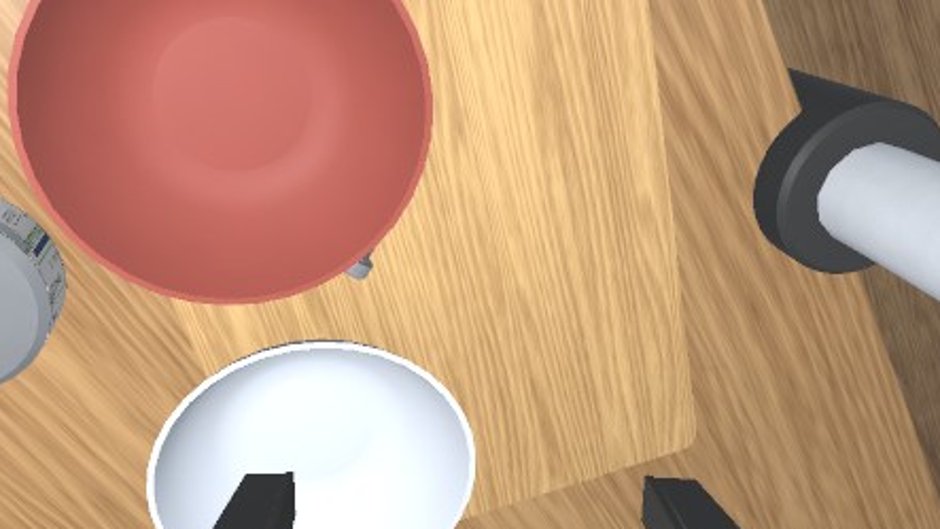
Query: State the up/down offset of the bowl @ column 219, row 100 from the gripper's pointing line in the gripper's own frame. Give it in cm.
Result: up: 5.8
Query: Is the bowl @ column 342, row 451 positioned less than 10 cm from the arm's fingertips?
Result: No
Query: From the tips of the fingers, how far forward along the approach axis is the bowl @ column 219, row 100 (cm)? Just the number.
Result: 19.8
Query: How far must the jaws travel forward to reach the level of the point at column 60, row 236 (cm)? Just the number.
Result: 20.2
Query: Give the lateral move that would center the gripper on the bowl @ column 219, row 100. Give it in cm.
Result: left: 9.2
